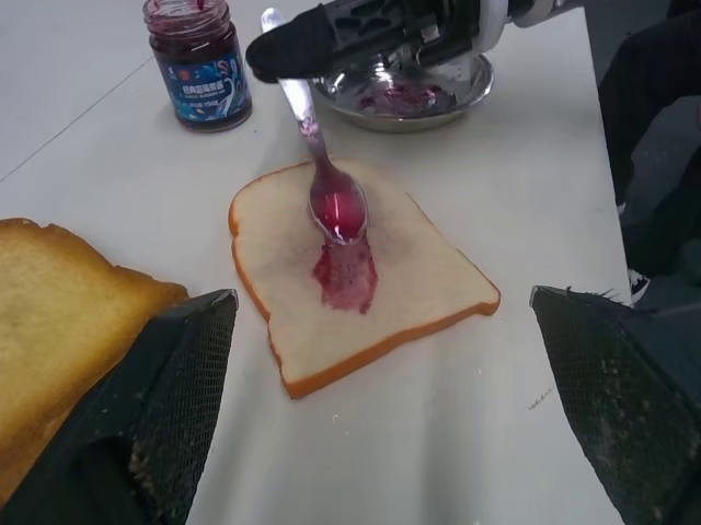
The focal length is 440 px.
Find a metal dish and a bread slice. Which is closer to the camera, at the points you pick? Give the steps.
Metal dish: at (388, 95), depth ≈ 33.5 cm
Bread slice: at (429, 289), depth ≈ 20.9 cm
Compare the depths: 20.9 < 33.5
Closer: bread slice
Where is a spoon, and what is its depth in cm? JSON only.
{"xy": [336, 197], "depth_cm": 22.7}
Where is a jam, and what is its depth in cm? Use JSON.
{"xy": [193, 41], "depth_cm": 26.1}
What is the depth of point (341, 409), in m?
0.178
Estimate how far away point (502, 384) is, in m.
0.184
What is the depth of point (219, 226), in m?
0.249
